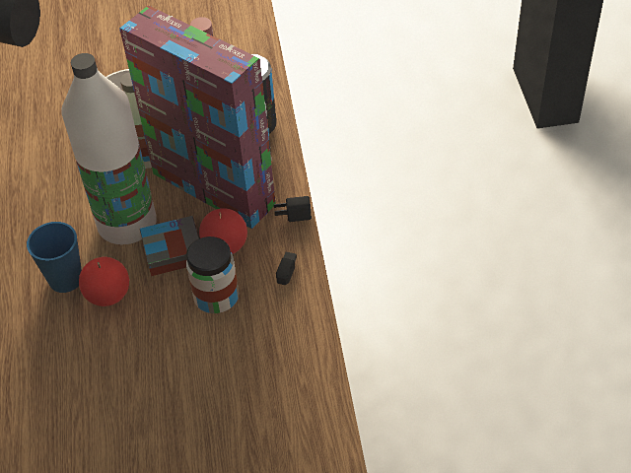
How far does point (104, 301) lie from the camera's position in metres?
1.478

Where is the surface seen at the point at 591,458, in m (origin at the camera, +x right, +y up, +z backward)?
(0.572, -0.461, -2.276)

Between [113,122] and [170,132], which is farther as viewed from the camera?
[170,132]

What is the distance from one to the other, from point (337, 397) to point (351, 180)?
143.5cm

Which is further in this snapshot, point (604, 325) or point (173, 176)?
point (604, 325)

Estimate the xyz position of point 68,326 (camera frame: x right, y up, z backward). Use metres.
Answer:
(-0.336, -0.123, -1.493)

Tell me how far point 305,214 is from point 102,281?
0.307m

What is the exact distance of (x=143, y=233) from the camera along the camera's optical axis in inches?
61.22

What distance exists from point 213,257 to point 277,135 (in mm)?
340

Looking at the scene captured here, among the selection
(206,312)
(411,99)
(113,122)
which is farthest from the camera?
(411,99)

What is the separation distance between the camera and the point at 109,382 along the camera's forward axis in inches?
56.42

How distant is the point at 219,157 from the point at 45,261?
27.2 centimetres

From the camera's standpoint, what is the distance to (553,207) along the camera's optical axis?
2711mm

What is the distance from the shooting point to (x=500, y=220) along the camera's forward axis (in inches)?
105.98

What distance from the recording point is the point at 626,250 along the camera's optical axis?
261.5 cm

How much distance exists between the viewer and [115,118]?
4.614 ft

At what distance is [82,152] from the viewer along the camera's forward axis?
1.439 m
